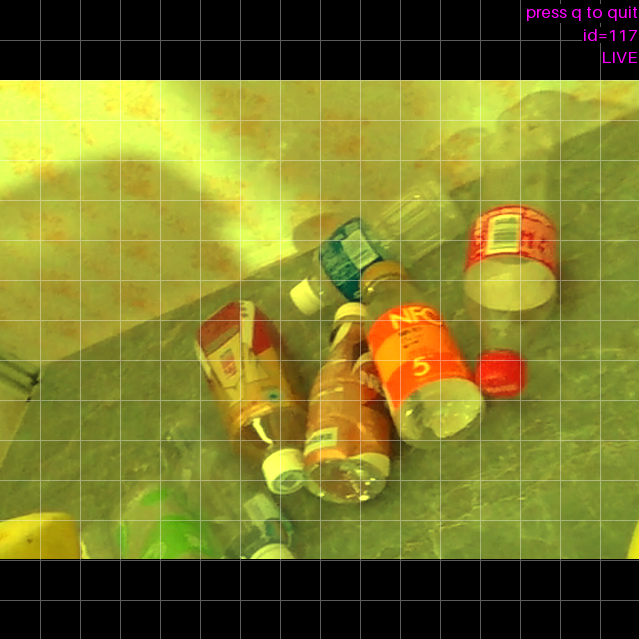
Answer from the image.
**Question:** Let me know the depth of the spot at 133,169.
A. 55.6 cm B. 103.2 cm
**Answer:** A.

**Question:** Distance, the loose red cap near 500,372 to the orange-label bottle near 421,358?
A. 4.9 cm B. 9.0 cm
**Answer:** A.

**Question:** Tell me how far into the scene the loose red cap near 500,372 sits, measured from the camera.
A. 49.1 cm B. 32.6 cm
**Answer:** B.

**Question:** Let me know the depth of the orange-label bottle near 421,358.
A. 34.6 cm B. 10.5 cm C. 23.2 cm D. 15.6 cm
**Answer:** A.

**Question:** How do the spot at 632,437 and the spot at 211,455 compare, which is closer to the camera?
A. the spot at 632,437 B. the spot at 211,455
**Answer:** A.

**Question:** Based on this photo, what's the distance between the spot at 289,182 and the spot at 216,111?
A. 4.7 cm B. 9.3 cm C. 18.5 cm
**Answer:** B.

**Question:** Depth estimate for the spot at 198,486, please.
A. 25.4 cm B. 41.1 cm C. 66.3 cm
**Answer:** B.

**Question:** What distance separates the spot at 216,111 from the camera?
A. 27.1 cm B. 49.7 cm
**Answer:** B.

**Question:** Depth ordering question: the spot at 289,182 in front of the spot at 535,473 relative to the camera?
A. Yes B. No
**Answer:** B.

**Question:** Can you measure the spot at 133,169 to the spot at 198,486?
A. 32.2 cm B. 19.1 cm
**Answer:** A.

